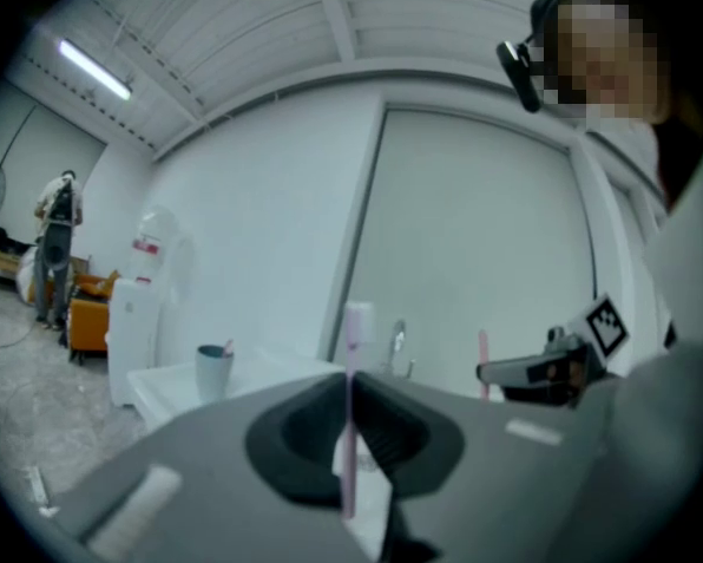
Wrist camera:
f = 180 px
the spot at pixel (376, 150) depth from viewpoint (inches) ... 37.1
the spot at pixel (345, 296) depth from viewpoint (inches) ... 31.6
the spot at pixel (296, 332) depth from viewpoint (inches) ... 25.8
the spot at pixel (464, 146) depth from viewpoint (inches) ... 33.4
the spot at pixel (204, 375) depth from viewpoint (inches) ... 10.4
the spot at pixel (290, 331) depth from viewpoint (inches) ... 26.1
